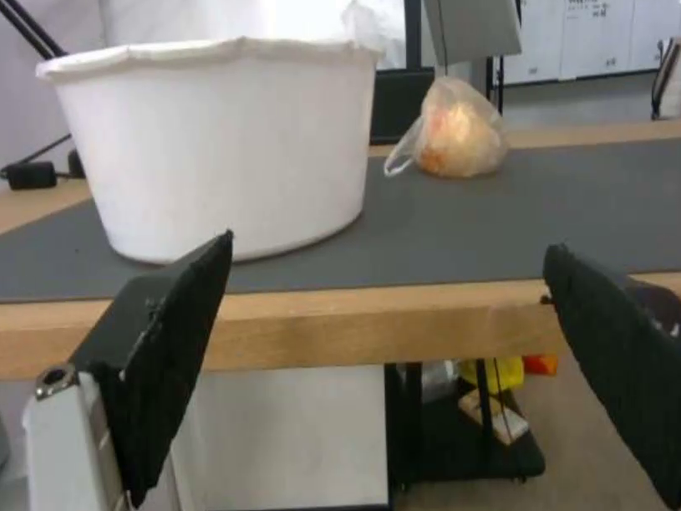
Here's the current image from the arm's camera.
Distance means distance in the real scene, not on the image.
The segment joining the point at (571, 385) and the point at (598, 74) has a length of 186.7 centimetres.
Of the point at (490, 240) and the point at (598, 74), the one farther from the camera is the point at (598, 74).
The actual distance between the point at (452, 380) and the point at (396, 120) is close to 88.0 centimetres.
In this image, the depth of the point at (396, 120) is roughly 70.7 centimetres.
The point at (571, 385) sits 147.5 centimetres from the camera.
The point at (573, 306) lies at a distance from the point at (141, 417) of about 11.0 centimetres.
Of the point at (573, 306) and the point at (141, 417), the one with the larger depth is the point at (573, 306).
